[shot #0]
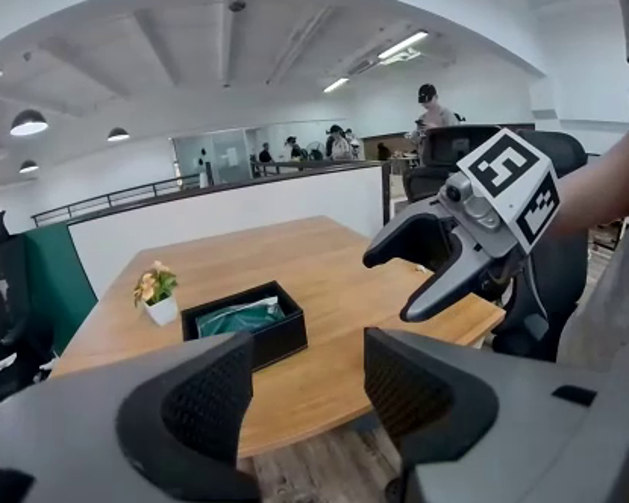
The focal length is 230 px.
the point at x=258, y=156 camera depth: 5.93 m
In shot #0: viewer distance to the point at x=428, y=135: 0.81 m
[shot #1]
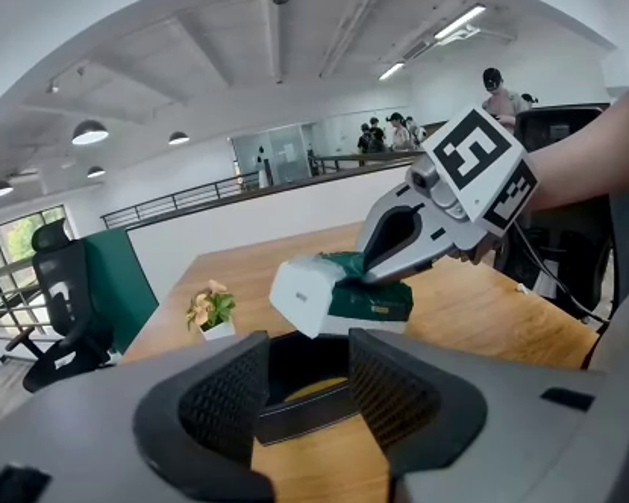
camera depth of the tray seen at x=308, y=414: 0.28 m
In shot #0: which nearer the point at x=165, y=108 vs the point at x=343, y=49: The point at x=343, y=49
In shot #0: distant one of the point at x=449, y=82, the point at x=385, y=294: The point at x=449, y=82
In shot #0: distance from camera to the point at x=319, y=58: 4.26 m
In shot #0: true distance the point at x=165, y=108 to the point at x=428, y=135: 6.73 m
